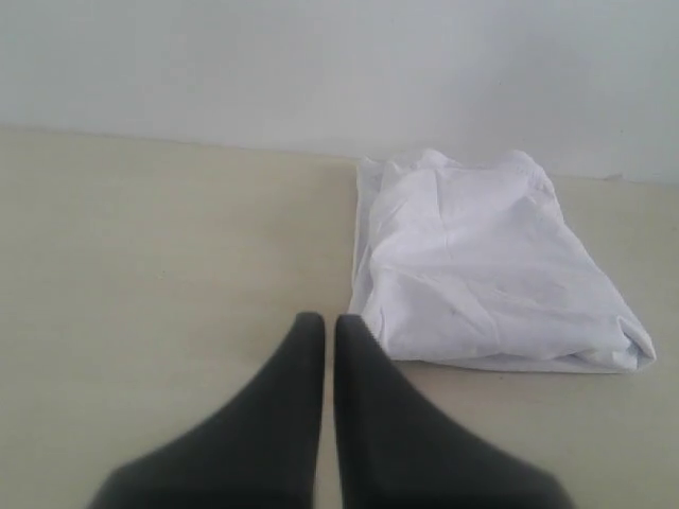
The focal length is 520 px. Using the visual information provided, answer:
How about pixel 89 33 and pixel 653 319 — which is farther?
pixel 89 33

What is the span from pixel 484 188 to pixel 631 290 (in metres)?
0.162

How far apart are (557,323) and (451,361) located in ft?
0.258

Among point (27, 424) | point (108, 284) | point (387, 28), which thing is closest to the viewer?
point (27, 424)

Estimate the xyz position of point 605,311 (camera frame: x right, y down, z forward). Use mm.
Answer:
(196, 59, 385)

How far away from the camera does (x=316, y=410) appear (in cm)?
7.1

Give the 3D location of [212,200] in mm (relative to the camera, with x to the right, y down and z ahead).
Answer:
(-133, -32, 558)

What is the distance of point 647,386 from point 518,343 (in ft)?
0.347

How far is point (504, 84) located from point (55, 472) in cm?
56.9

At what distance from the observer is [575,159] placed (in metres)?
0.674

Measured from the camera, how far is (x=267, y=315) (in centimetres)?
40.7

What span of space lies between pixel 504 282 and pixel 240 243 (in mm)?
239

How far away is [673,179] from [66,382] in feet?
2.363

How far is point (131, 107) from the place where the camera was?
65.8cm

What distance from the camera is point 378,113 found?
2.123 feet

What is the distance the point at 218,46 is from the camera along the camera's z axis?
60.4cm

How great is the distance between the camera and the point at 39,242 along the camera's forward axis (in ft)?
1.541

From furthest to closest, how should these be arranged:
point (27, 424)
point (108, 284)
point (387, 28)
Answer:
point (387, 28) > point (108, 284) > point (27, 424)

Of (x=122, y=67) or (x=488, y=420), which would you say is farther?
(x=122, y=67)

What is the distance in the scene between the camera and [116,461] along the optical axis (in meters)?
0.294

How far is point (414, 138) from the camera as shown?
666mm

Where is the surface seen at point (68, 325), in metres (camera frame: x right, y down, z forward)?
(-0.195, 0.068, 0.383)

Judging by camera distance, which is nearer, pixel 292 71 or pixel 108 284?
pixel 108 284
